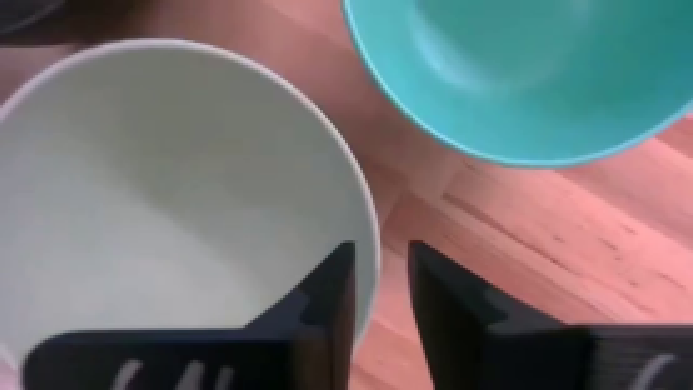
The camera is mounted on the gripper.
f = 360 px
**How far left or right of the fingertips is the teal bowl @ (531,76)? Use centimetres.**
right: 8.5

